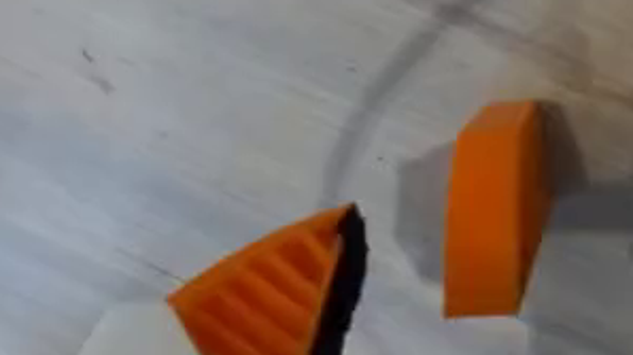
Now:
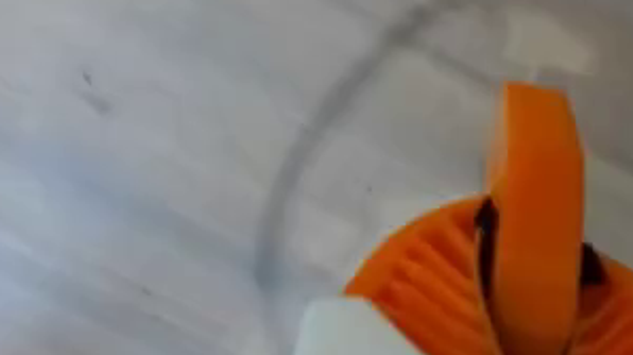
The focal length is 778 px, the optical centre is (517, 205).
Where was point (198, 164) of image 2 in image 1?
[202, 137]
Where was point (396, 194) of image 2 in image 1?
[409, 161]
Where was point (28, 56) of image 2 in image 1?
[25, 30]
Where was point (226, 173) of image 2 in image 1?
[230, 145]
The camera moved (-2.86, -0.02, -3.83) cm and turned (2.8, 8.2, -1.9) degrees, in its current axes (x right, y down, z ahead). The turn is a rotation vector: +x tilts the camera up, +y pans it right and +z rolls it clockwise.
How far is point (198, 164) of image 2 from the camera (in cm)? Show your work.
In image 1: (202, 137)
Lens distortion: small
With the camera's turn undone = (202, 137) rotated by (-2.8, -8.2, 1.9) degrees = (67, 159)
Disparity in x = 67 - 198 = -131 px
Pixels from centre = 67 - 517 = -450 px
Depth = (focal length · move right - pixels from centre · move ahead) / disparity = (778 · (-2.86) - (-450) · (-3.83)) / (-131) = (-2225.08 - 1723.5) / (-131) = -3948.58 / (-131) = 30.1 cm
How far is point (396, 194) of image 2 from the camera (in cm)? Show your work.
In image 1: (409, 161)
Lens distortion: small
With the camera's turn undone = (409, 161) rotated by (-2.8, -8.2, 1.9) degrees = (294, 193)
Disparity in x = 294 - 396 = -102 px
Pixels from centre = 294 - 517 = -223 px
Depth = (focal length · move right - pixels from centre · move ahead) / disparity = (778 · (-2.86) - (-223) · (-3.83)) / (-102) = (-2225.08 - 854.09) / (-102) = -3079.17 / (-102) = 30.2 cm
